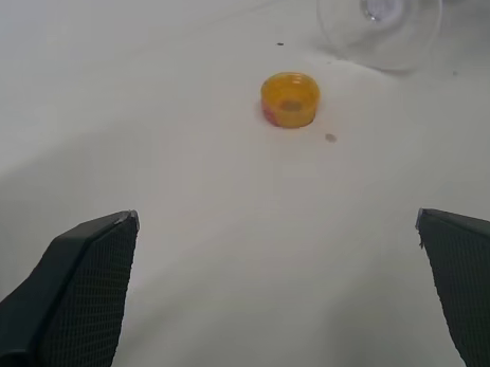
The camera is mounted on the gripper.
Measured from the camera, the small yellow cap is 21.1 centimetres away.
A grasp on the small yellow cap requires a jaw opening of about 2.8 centimetres.
